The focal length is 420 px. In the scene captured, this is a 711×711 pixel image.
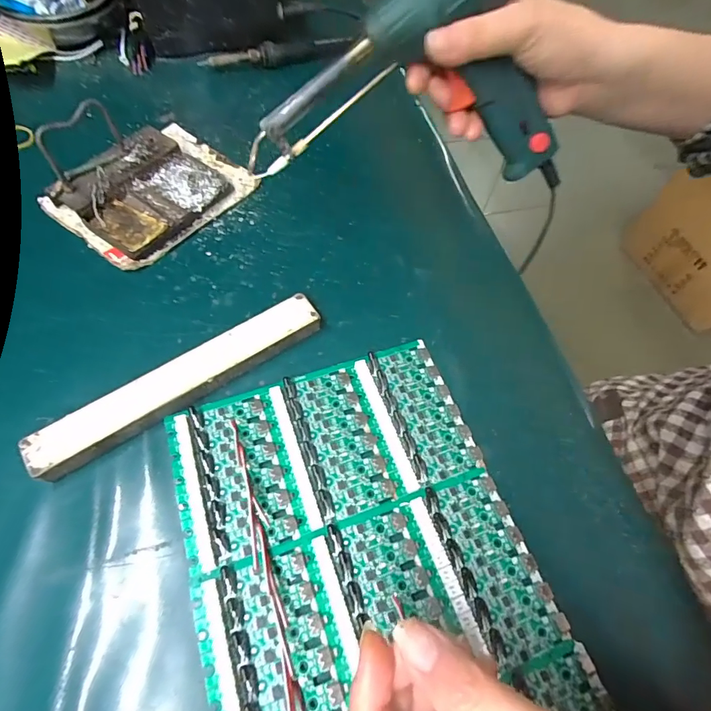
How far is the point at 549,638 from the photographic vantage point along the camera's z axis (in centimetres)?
23.1

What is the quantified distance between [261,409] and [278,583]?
10.6 cm

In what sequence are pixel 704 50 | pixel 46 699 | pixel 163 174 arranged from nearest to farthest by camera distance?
pixel 46 699, pixel 704 50, pixel 163 174

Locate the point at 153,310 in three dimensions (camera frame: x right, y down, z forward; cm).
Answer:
(-15.6, -3.5, 32.7)

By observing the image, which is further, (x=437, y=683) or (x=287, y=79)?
(x=287, y=79)

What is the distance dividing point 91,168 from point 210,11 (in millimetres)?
238

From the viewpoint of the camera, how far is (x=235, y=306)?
330 mm

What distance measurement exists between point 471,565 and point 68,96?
22.30 inches

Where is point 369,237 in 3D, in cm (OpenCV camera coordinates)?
(1.3, -10.7, 38.0)

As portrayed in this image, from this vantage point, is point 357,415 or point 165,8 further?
point 165,8

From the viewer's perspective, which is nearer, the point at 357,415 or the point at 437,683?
the point at 437,683

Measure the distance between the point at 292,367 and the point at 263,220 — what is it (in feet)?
0.488

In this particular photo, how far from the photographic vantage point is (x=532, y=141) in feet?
0.966

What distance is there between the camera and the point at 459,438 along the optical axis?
0.286 meters

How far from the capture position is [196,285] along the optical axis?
13.30 inches

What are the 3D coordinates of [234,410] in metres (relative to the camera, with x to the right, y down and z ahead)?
(-0.082, 0.037, 0.286)

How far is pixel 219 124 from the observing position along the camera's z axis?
1.415 ft

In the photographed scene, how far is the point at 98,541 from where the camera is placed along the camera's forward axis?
0.244 m

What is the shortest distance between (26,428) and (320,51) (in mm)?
481

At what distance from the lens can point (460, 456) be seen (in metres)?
0.279

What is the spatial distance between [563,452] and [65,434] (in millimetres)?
320

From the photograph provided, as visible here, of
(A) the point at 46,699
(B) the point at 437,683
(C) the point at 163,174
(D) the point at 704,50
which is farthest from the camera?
(C) the point at 163,174

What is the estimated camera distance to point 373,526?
10.06 inches
